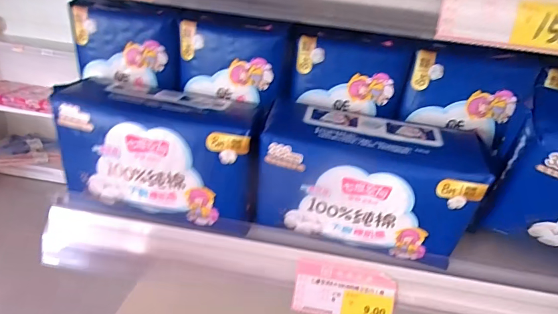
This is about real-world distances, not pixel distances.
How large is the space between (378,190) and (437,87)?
0.315 feet

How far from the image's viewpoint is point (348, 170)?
22.5 cm

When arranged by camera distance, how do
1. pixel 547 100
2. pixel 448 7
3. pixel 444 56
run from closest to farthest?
pixel 448 7 → pixel 547 100 → pixel 444 56

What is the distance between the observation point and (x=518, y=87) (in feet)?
0.832

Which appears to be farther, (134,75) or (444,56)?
(134,75)

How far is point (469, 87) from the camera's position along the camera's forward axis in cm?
26.0

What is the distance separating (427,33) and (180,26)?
0.570 ft

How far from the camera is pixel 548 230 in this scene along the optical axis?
226mm

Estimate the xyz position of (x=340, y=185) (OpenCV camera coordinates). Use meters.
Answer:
(0.038, 0.017, 0.229)

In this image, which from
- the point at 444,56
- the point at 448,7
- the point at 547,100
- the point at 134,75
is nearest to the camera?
the point at 448,7

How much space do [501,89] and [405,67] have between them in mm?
66

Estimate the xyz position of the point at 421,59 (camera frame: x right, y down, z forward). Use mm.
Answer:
(100, -68, 263)

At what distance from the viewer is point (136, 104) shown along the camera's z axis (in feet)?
0.802

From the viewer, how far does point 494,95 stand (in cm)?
25.8

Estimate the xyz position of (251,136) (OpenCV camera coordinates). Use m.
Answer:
(-0.017, -0.013, 0.234)

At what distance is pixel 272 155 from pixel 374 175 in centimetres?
6.3

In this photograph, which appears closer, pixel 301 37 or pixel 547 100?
pixel 547 100

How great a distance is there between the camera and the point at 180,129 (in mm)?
235

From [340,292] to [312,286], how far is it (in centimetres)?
2.0

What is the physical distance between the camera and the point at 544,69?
25.6cm

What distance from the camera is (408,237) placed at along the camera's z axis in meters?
0.244

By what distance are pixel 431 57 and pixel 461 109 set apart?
0.043 meters

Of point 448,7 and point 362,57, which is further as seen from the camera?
point 362,57
